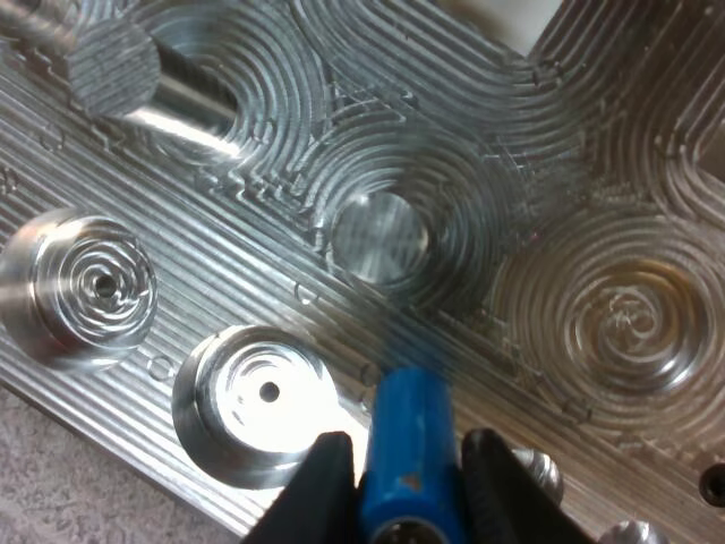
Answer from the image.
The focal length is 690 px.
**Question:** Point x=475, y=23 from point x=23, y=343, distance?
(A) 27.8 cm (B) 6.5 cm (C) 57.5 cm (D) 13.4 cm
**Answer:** D

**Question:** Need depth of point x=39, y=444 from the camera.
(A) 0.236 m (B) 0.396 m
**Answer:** A

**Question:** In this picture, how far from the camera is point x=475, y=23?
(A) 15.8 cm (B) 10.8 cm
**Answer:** A

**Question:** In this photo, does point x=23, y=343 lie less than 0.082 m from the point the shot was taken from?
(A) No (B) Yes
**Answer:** A

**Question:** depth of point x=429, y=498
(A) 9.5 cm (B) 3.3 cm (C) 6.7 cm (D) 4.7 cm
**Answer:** A

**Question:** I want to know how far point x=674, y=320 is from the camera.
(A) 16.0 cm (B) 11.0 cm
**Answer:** A

